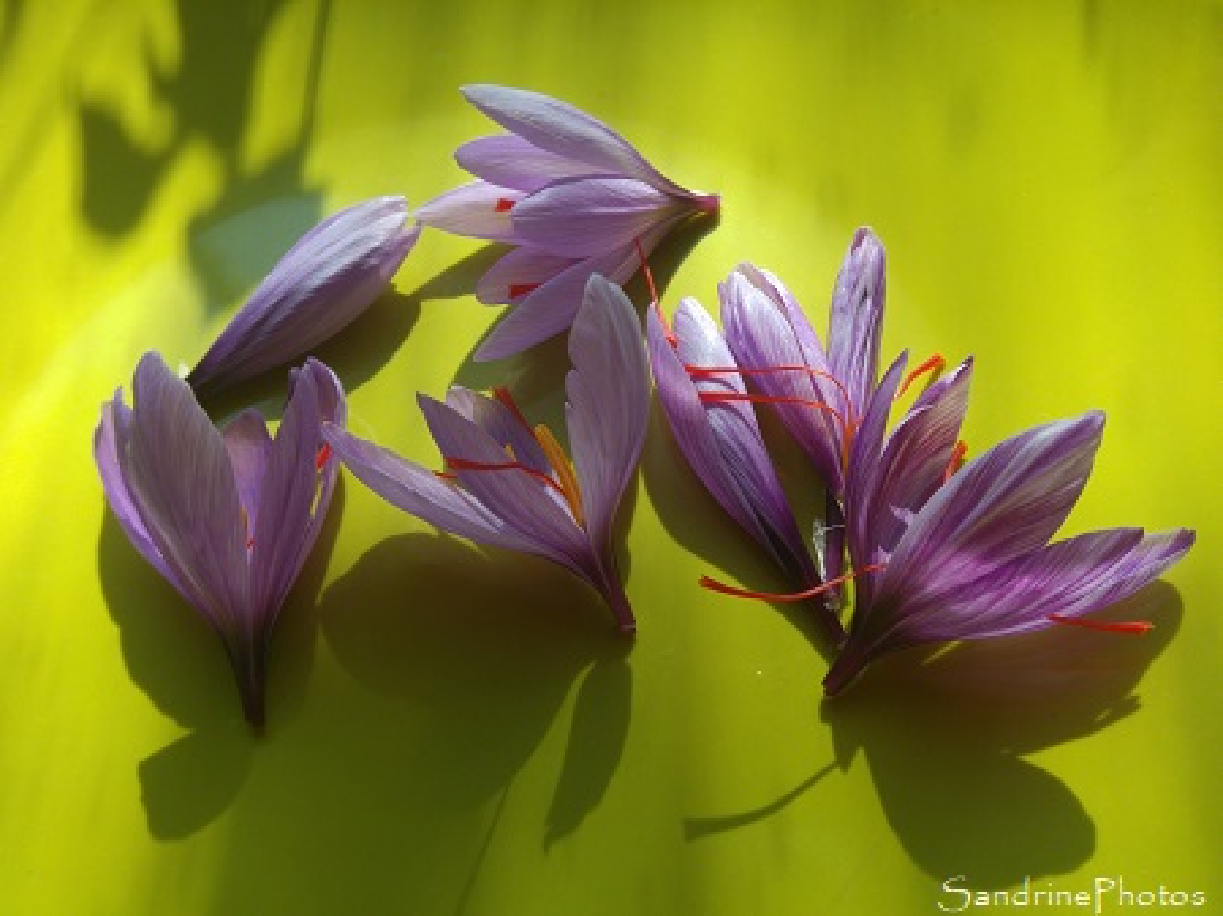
Which sits further from the lens, the veined petal seen at (1044, 585) or pixel (1039, 25)?
Pixel (1039, 25).
Which sits further from the lens, the purple crocus flower seen at (221, 501) or pixel (898, 93)?
Pixel (898, 93).
Tell me the distance from the viewpoint to the red saffron thread seen at (786, 596).
0.276 m.
Need depth of the cluster of purple flowers from the camera.
0.279 m.
Let me know the depth of pixel (1131, 164).
0.315 m.
What depth would a depth sensor at the camera report for pixel (368, 256)?
0.300 m.
